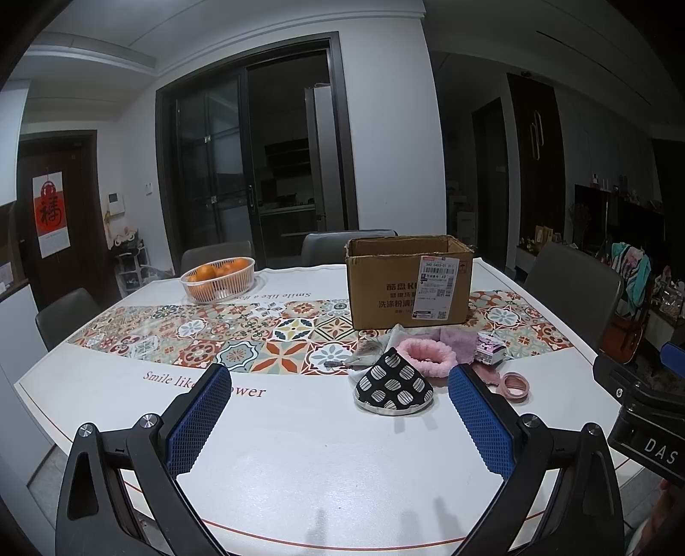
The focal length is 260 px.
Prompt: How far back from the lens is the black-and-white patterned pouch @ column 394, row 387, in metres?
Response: Around 0.300 m.

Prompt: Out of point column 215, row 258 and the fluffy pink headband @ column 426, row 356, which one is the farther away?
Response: The farther one is point column 215, row 258.

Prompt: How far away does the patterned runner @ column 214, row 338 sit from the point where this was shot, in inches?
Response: About 20.5 in.

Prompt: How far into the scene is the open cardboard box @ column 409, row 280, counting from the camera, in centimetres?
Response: Maybe 45.3 cm.

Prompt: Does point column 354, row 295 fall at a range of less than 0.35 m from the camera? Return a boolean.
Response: false

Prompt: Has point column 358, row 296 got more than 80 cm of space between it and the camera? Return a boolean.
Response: false

